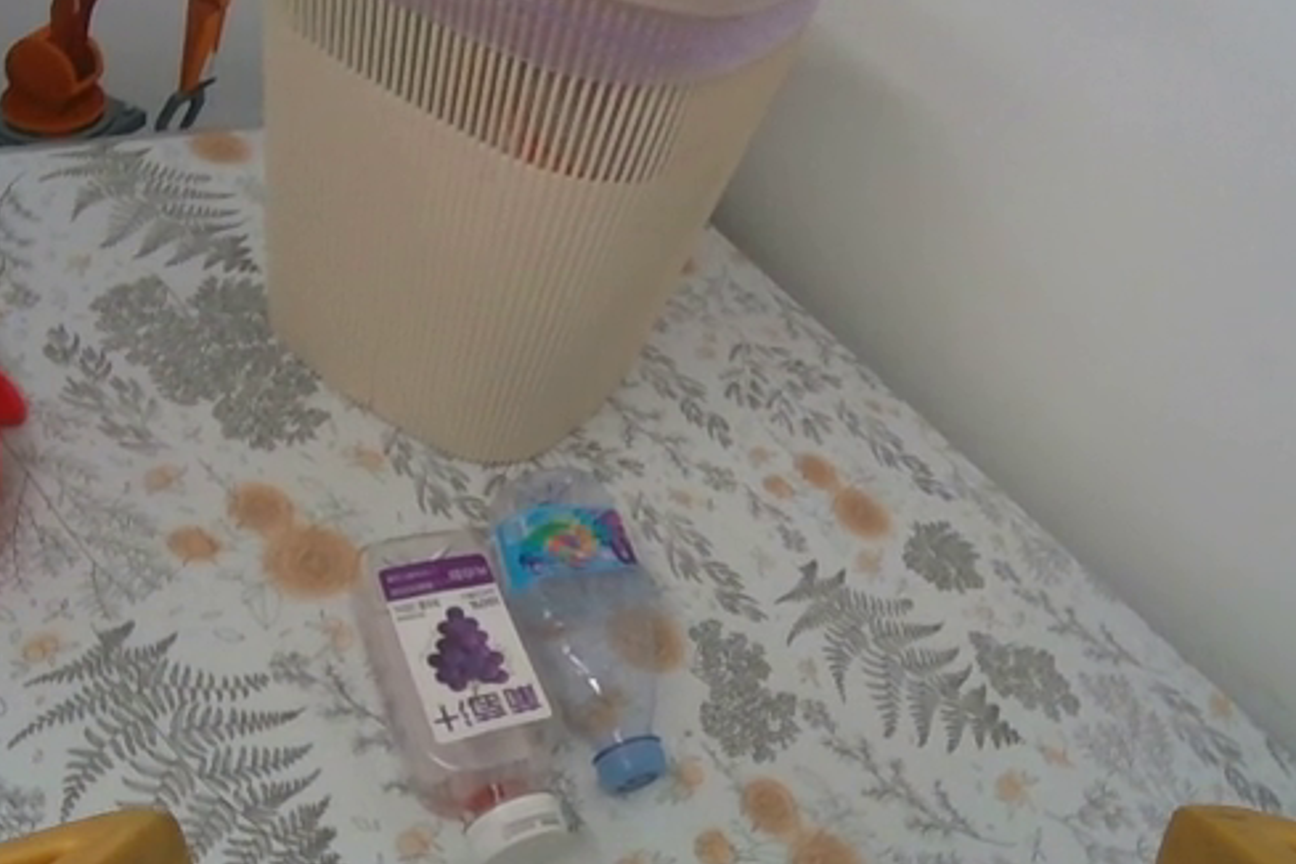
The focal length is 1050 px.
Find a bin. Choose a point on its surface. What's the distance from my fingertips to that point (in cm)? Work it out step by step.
Where the fingertips would meet: at (674, 860), depth ~ 9.4 cm
Bin: at (515, 99), depth ~ 43.3 cm
Forward = object depth - fingertip depth = 43.3 - 9.4 = 33.9 cm
Right of the fingertips ~ -6.4 cm
Down from the fingertips ~ -19.2 cm
Total distance = sqrt(forward**2 + right**2 + down**2) = sqrt(33.9**2 + (-6.4)**2 + (-19.2)**2) = 39.5 cm
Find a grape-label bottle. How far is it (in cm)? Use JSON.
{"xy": [473, 719], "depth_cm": 43.8}
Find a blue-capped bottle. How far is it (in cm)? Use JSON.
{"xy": [579, 589], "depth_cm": 50.2}
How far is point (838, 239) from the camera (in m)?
0.844
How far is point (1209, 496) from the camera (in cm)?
69.5
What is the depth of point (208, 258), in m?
0.642
